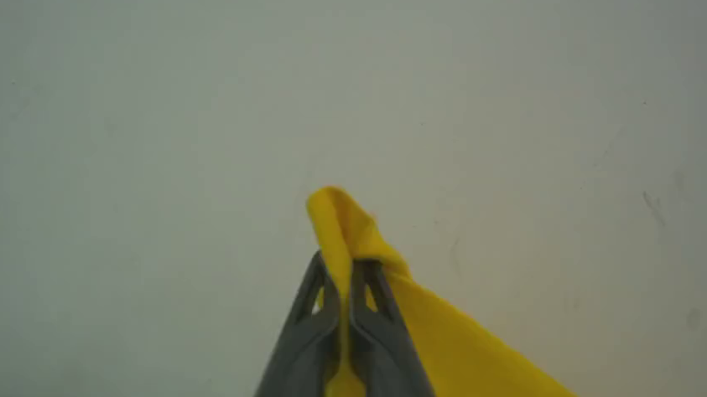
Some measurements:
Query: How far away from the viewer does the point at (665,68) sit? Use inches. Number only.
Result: 10.7
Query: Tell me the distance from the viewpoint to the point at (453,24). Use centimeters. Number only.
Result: 27.5
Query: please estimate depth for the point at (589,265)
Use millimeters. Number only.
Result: 305
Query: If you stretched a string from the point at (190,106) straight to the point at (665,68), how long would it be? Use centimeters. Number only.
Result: 32.8
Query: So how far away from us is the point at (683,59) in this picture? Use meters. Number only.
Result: 0.271
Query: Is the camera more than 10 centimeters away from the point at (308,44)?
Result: Yes
